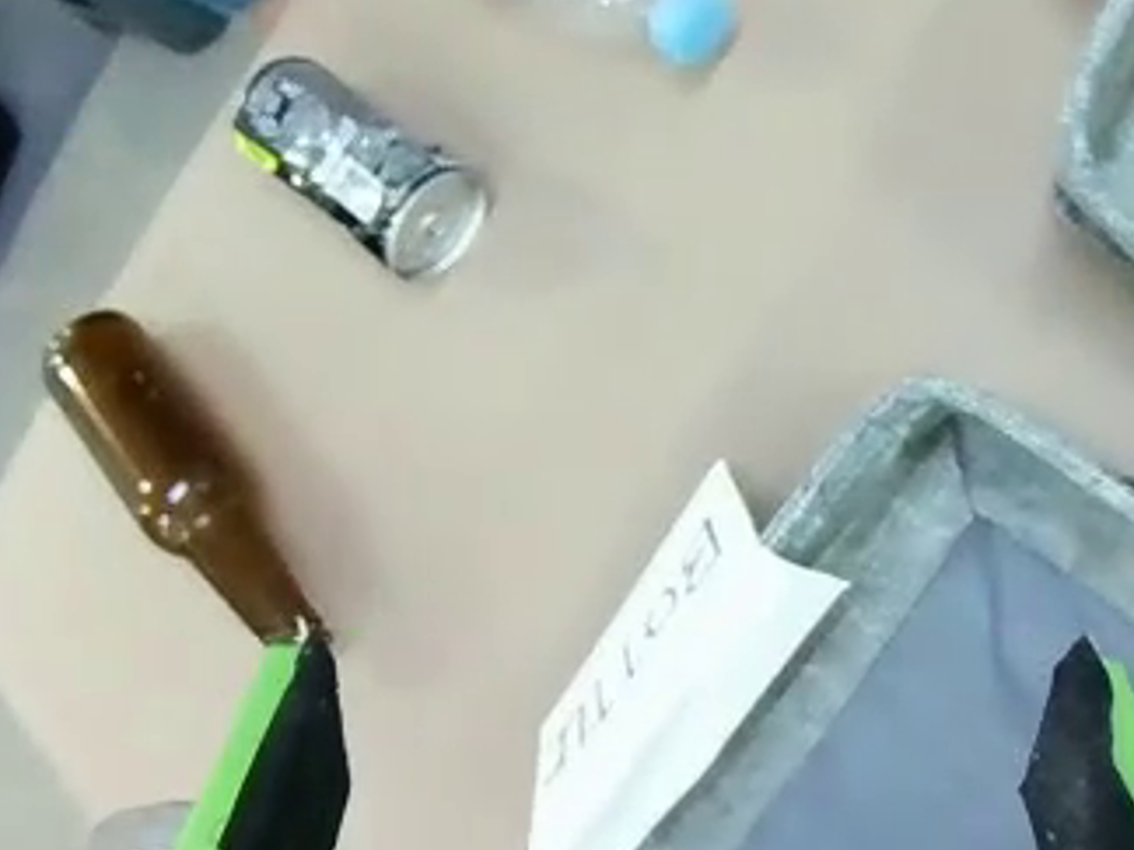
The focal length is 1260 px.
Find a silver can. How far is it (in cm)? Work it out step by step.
Position in the image: (309, 131)
Edge pixels: (325, 209), (391, 123)
Size in pixels = √((391 - 325)² + (209 - 123)²) = 108 px
True size ≈ 4.4 cm
Depth = focal length × true size / size in pixels = 1260 × 4.4 / 108 = 51.3 cm
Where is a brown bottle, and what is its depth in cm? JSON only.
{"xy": [162, 452], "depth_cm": 53.3}
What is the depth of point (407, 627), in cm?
52.0
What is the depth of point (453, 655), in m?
0.510
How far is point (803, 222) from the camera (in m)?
0.471
